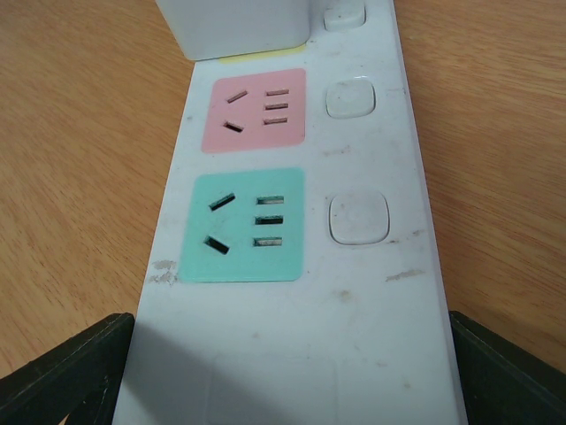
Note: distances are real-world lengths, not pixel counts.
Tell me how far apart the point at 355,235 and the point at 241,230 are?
30mm

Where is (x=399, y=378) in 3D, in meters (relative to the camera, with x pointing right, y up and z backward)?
(0.024, -0.034, -0.069)

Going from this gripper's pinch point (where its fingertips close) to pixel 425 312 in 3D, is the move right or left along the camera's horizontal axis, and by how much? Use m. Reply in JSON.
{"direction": "right", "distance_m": 0.031}

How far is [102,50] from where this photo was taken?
8.19 inches

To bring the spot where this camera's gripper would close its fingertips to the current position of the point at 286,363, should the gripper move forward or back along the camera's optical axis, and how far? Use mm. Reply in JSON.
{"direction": "back", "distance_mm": 21}

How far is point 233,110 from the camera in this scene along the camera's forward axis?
4.60 inches

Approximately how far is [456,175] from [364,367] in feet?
0.266

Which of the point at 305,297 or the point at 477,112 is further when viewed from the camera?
the point at 477,112

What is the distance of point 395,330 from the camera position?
7.3 cm

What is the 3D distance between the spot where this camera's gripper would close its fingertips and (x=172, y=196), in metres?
0.051

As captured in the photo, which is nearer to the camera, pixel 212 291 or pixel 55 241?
pixel 212 291

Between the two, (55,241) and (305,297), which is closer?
(305,297)

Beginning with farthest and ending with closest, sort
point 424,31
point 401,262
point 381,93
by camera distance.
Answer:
1. point 424,31
2. point 381,93
3. point 401,262

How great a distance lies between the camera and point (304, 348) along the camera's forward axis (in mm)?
75

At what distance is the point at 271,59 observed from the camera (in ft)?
0.411

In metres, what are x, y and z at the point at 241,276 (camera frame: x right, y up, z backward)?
(-0.010, -0.017, -0.087)

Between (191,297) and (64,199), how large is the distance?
0.106 m

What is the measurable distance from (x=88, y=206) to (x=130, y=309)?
55 mm

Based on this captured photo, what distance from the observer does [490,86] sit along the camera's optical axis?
0.137m

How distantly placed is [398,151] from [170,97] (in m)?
0.125

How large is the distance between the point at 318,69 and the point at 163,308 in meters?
0.089

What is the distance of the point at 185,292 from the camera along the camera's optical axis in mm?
88

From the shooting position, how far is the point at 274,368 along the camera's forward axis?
75 mm

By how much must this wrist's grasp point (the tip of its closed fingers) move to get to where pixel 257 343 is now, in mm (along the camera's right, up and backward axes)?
(-6, 4, 17)

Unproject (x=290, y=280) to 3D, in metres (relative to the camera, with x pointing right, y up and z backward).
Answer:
(0.002, -0.017, -0.084)

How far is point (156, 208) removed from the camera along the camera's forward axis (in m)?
0.143

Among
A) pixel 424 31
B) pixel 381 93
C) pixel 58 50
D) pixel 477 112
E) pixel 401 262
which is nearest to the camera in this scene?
pixel 401 262
